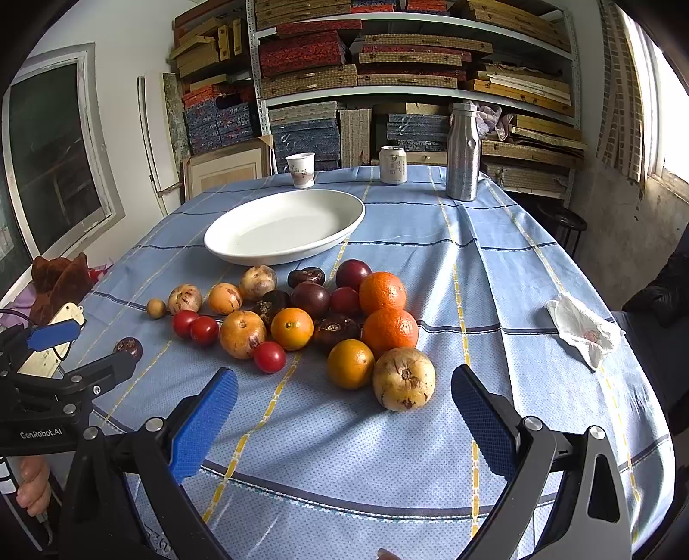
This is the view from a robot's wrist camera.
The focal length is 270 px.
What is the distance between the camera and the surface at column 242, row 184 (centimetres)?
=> 73.7
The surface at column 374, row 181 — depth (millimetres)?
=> 622
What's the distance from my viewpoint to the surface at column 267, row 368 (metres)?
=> 0.202
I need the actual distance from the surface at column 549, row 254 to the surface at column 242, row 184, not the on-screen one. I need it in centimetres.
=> 81.1
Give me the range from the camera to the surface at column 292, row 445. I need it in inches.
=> 6.0
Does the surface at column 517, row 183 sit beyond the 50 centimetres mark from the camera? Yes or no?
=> Yes.
